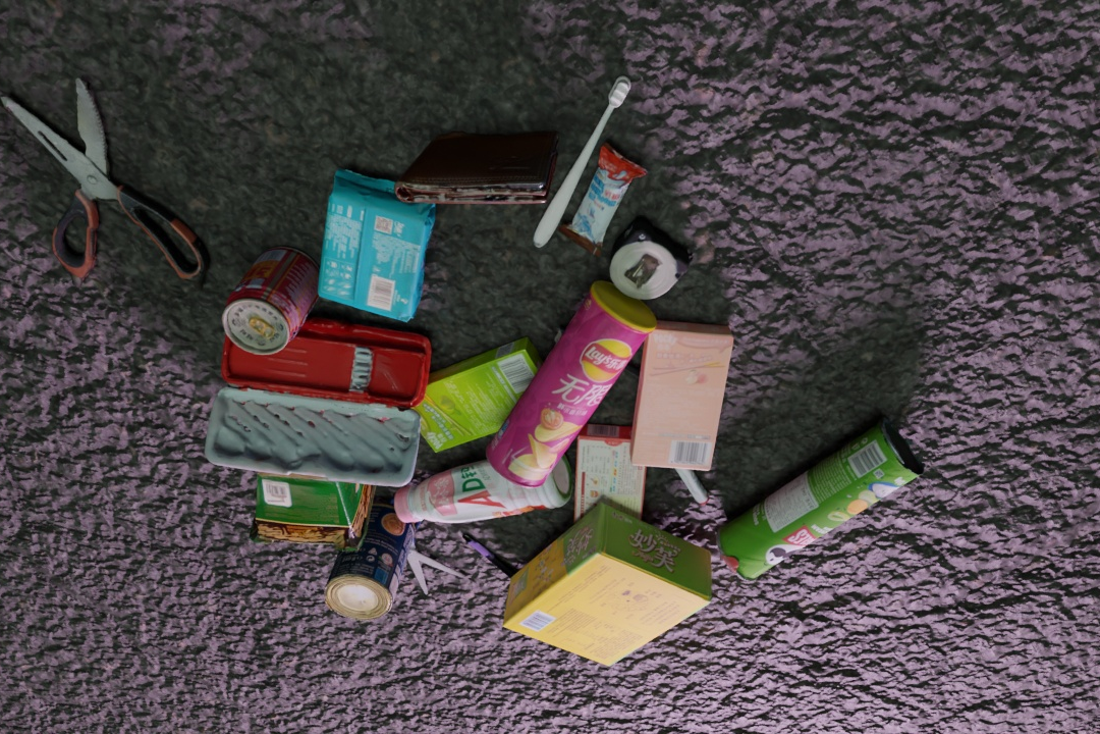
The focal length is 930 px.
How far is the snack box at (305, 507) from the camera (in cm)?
97.2
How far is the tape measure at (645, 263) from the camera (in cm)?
86.7
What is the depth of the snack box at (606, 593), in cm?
108.4
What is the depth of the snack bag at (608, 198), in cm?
83.5
